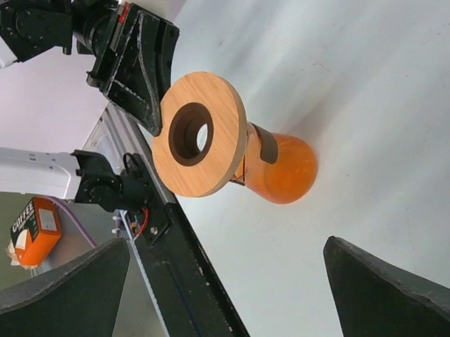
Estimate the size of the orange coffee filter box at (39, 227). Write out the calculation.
Actual size ≈ 16.6 cm
Opposite edges: (18, 258), (54, 205)
Size in the image = √((54 - 18)² + (258 - 205)²) = 64 px
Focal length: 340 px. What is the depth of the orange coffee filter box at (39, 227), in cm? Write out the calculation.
Distance = focal length × actual size / size in the image = 340 × 16.6 / 64 = 88.2 cm
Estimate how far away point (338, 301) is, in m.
0.13
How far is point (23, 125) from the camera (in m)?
0.78
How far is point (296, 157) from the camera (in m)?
0.41
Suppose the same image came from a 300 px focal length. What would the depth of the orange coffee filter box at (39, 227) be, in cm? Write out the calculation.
Distance = focal length × actual size / size in the image = 300 × 16.6 / 64 = 77.8 cm
